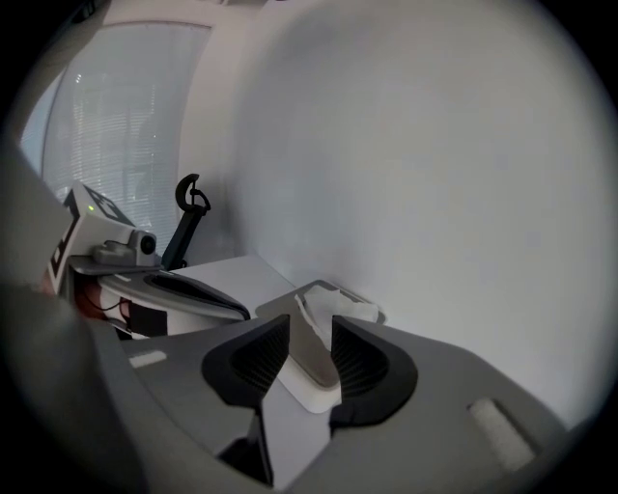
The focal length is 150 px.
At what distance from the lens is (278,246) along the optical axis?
14.71 inches

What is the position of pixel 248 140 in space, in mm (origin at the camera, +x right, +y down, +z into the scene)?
(-226, -384, 442)

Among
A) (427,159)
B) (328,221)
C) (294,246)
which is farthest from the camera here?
(294,246)

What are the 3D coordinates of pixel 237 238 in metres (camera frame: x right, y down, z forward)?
(-0.362, -0.033, 0.674)

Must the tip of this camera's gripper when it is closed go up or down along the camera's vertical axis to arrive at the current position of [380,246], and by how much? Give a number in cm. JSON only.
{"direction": "up", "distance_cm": 5.2}

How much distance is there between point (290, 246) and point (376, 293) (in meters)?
0.210

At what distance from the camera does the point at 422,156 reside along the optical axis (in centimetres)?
11.8

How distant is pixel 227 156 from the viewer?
2.195ft

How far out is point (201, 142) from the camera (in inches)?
28.17

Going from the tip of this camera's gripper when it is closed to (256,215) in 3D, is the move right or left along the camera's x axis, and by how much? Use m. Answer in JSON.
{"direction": "left", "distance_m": 0.170}

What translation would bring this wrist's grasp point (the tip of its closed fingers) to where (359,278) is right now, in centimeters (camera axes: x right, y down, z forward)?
(8.0, -0.4, 10.1)

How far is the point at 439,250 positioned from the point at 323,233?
17.1cm

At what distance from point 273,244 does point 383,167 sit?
31.8 centimetres

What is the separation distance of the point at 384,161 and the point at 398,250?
109mm

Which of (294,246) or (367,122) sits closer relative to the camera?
(367,122)

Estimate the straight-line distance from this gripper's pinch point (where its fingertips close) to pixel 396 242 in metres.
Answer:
0.134

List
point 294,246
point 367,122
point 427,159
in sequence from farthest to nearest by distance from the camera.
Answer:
point 294,246
point 367,122
point 427,159

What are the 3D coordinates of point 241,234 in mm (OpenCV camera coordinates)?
(-298, -46, 598)

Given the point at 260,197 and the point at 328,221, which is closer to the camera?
the point at 328,221

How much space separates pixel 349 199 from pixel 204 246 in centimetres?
110.5

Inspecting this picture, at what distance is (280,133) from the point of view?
29.6 cm

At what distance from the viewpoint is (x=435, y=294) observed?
13.1 cm

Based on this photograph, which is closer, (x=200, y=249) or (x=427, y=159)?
(x=427, y=159)

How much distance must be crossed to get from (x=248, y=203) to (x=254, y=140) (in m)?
0.218

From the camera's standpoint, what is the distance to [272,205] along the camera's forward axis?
1.199 ft

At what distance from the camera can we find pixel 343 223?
21.4 cm

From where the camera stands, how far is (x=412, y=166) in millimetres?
129
